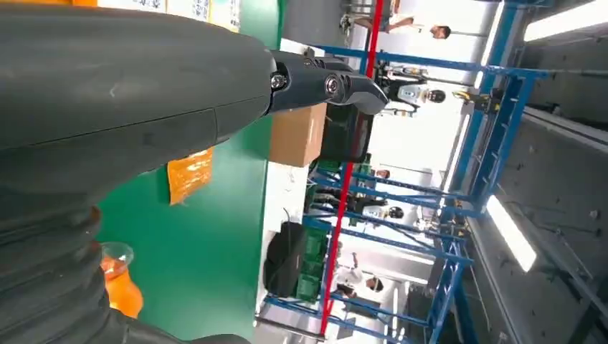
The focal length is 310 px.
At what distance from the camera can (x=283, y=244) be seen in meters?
1.035

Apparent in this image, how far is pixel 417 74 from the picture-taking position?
10.996 ft
